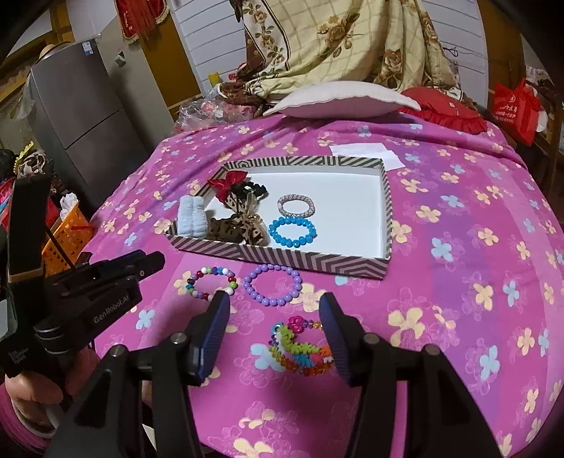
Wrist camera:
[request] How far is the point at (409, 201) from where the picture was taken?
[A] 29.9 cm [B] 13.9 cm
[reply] A
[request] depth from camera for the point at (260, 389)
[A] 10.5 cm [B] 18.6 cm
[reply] B
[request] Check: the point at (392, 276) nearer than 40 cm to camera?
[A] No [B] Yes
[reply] B
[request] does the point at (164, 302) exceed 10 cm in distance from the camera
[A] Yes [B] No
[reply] A
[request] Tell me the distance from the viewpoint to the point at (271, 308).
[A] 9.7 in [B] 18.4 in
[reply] A
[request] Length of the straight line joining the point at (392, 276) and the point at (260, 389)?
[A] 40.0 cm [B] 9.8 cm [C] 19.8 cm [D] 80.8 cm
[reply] C
